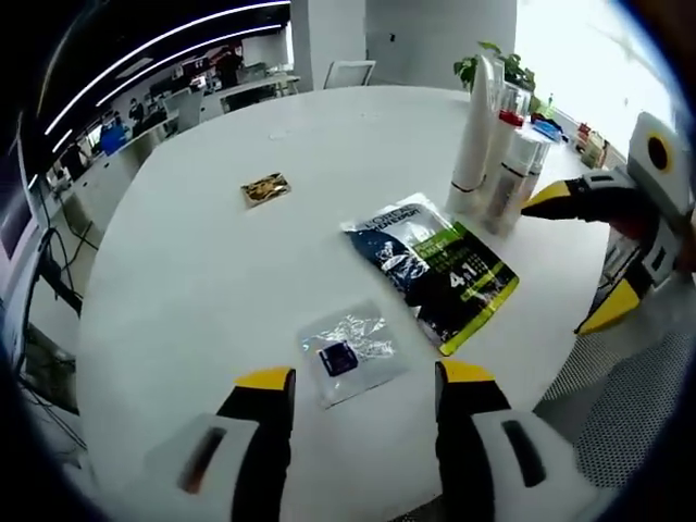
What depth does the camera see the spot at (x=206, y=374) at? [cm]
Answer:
14.1 cm
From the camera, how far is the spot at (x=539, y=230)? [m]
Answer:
0.241 m
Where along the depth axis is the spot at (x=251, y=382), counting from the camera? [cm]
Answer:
8.3 cm
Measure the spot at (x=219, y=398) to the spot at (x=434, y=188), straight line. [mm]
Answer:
334 mm
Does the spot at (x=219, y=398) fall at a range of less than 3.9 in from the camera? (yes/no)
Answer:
No
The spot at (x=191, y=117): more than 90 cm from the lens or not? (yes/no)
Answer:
Yes
